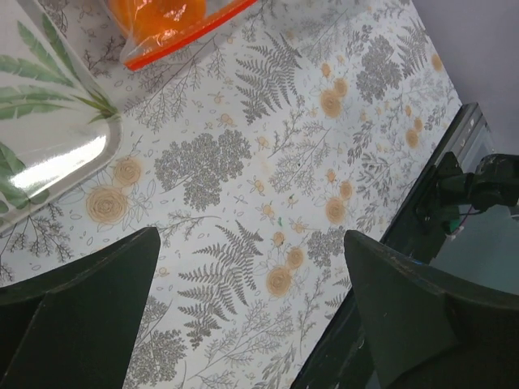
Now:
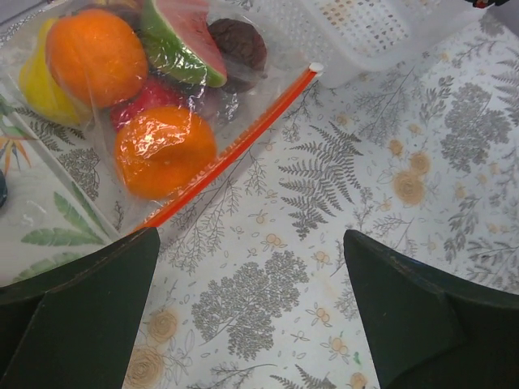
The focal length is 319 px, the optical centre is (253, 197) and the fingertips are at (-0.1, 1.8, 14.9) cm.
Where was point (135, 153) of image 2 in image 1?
out of view
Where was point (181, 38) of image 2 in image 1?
out of view
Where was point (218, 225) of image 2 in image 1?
[182, 96]
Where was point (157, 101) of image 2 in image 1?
out of view
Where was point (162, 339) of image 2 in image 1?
[127, 183]
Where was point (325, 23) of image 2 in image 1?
out of view
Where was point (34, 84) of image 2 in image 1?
out of view
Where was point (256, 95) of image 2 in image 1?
out of view
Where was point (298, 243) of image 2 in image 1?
[246, 126]
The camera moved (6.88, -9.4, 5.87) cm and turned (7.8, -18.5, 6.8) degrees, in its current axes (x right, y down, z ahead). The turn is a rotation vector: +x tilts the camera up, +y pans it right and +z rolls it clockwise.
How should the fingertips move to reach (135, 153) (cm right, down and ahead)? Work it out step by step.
Match in image 1: out of view, so can't triangulate
Depth ≈ 23.7 cm
Right of the camera = (x − centre x) × depth / focal length = (135 − 253) × 23.7 / 319 = -8.8 cm
Down from the camera = (y − centre y) × depth / focal length = (153 − 197) × 23.7 / 319 = -3.3 cm
Offset = (right, down, depth) − fingertips = (-8.8, -3.3, 23.7) − (-0.1, 1.8, 14.9) = (-8.7, -5.1, 8.8) cm
Between the fingers? no
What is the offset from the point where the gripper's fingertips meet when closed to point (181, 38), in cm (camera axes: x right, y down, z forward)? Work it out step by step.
Match in image 1: out of view, so can't triangulate
Depth ≈ 24.5 cm
Right of the camera = (x − centre x) × depth / focal length = (181 − 253) × 24.5 / 319 = -5.5 cm
Down from the camera = (y − centre y) × depth / focal length = (38 − 197) × 24.5 / 319 = -12.2 cm
Offset = (right, down, depth) − fingertips = (-5.5, -12.2, 24.5) − (-0.1, 1.8, 14.9) = (-5.4, -14.0, 9.6) cm
Between the fingers? no
